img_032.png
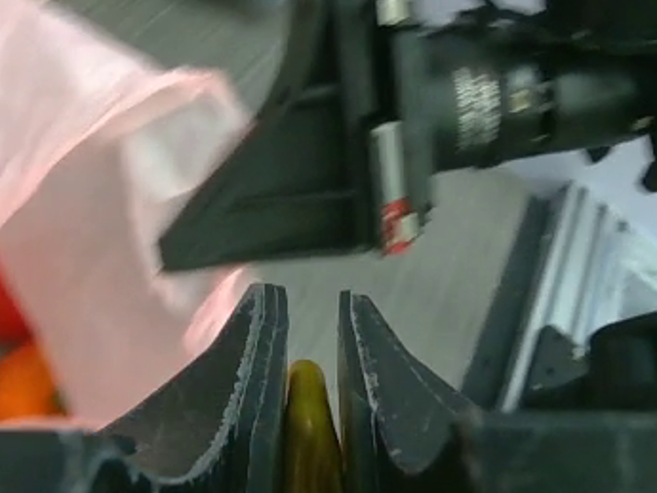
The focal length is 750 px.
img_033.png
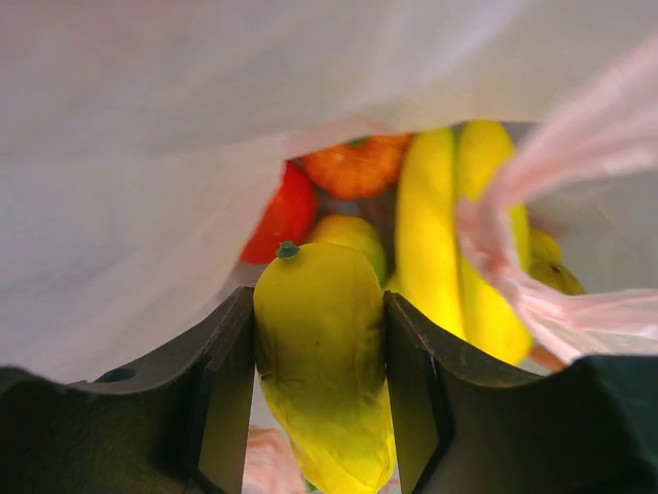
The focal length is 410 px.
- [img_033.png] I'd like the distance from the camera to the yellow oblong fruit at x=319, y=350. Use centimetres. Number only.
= 11.4
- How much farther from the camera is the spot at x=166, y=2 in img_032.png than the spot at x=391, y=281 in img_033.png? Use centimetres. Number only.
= 37.6
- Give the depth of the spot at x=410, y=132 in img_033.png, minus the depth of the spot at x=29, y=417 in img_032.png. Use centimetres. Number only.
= -13.7
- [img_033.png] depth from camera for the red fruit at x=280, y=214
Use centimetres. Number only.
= 26.3
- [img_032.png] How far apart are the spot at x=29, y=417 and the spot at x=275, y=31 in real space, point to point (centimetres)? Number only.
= 43.2
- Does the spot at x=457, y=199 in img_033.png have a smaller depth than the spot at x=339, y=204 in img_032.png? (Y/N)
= Y
